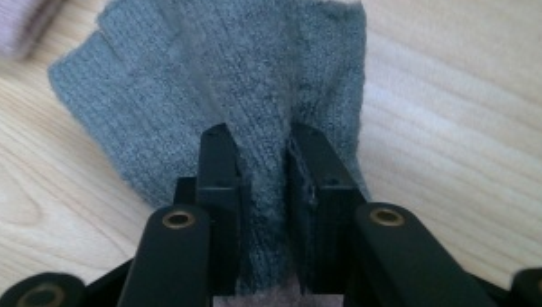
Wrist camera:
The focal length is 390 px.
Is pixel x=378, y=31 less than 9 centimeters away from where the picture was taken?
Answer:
No
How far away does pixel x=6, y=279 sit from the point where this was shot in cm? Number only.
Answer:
13.9
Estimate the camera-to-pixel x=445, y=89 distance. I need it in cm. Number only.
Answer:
16.9
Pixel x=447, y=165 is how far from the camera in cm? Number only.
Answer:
16.6
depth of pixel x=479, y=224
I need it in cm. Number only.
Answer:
16.4
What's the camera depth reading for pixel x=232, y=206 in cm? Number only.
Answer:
7.7
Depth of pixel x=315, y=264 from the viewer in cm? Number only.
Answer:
7.9
